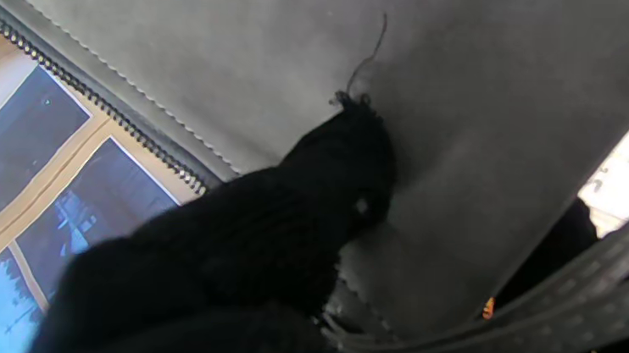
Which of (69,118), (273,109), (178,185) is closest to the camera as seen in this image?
(273,109)

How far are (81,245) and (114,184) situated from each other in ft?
0.32

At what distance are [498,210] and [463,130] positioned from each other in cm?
2.1

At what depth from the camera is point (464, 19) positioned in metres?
0.11

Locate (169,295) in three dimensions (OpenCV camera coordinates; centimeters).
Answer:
(-1.9, 1.6, 6.4)

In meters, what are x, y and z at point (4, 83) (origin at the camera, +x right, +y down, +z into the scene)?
(-0.570, -0.171, 0.941)

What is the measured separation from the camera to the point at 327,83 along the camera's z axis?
0.423ft

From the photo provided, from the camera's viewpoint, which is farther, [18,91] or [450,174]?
[18,91]

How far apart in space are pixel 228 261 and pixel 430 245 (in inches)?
2.56

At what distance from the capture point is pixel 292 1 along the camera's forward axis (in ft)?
0.43

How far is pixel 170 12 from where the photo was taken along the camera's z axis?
14.8 cm

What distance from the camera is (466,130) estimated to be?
0.11 meters

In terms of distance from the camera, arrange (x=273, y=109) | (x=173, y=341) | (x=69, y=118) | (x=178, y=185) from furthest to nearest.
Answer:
(x=69, y=118), (x=178, y=185), (x=273, y=109), (x=173, y=341)

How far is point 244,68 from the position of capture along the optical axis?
0.465 feet

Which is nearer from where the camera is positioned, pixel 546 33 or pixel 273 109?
pixel 546 33

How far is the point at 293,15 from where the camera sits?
0.13 m

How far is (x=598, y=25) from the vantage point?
0.309ft

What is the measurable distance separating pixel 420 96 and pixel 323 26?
0.110ft

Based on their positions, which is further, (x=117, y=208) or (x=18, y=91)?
(x=18, y=91)

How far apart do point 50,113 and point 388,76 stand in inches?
34.40

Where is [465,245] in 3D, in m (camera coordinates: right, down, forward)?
(0.039, 0.017, 0.113)

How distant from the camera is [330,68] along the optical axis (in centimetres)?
12.8

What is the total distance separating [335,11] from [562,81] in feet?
0.20
